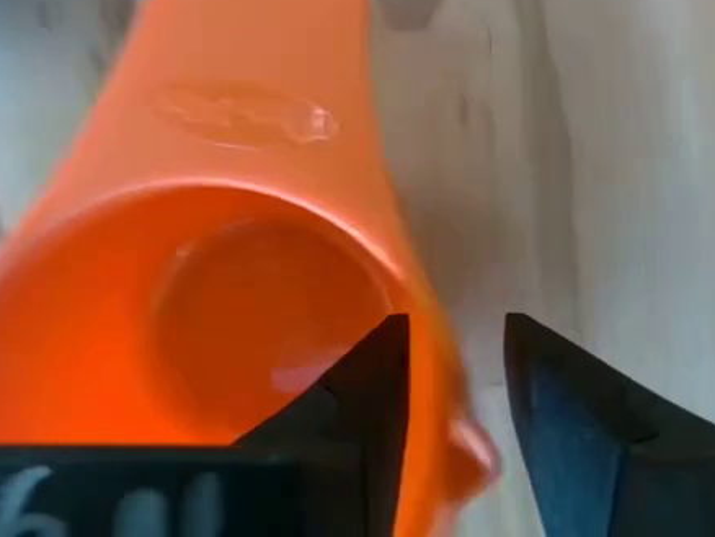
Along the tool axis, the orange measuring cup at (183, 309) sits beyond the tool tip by 2.0 centimetres.
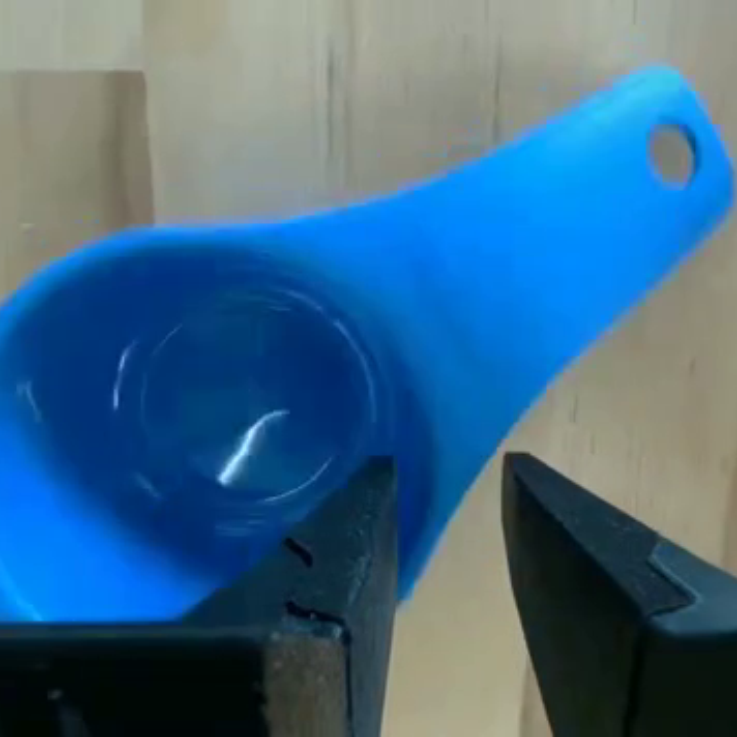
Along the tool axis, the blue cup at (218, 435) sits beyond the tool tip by 3.6 centimetres.
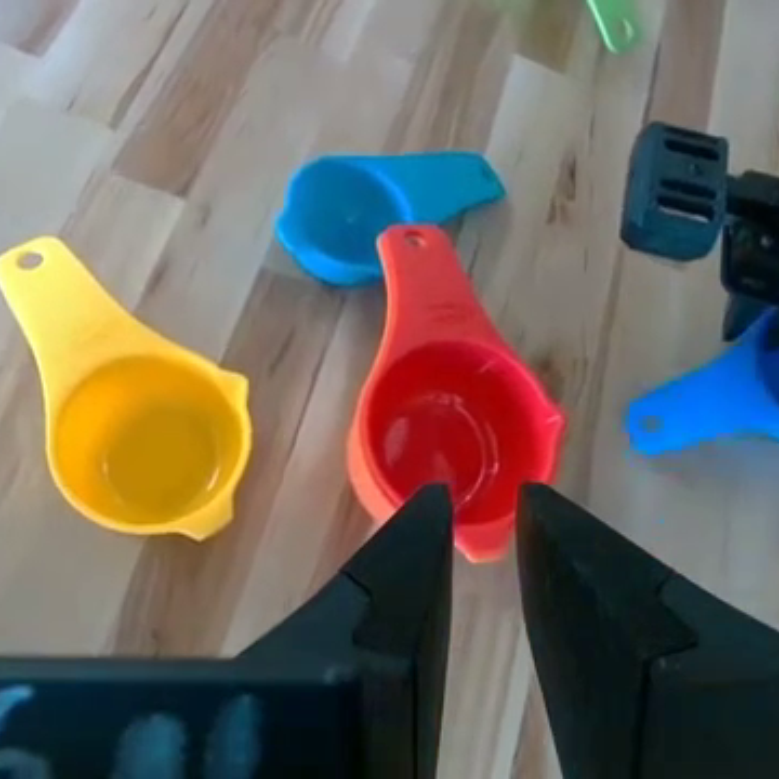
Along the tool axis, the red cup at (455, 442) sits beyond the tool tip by 19.2 centimetres.
